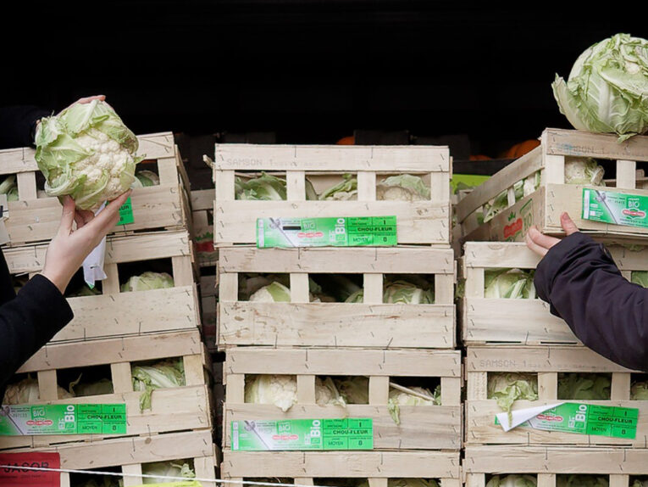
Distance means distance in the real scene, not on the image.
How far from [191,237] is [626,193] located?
5.14 ft

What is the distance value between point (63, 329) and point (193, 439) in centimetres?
57

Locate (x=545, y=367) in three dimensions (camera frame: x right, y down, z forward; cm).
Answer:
(74, 42, 278)

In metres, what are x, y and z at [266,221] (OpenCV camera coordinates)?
(-0.19, -0.07, 2.78)

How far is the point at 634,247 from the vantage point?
111 inches

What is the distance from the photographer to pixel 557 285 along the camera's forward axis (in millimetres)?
2446

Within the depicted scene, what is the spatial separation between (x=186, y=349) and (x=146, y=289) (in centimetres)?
26

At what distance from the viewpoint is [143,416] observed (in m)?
2.81

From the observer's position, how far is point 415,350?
9.13 feet

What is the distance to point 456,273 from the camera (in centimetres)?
304

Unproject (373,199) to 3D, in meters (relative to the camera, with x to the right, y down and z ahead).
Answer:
(0.17, -0.15, 2.80)

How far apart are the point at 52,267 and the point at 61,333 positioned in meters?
0.38

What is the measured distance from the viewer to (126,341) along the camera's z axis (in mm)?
2805

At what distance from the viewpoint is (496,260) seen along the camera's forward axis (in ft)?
9.12

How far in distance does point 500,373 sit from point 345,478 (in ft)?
2.14

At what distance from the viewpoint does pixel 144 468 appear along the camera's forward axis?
288 cm

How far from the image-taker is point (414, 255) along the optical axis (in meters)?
2.78

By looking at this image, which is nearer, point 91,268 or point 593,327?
point 593,327

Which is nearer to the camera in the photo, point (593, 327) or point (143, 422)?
point (593, 327)

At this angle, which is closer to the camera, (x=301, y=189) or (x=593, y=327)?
(x=593, y=327)

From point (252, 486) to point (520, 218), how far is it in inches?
51.9
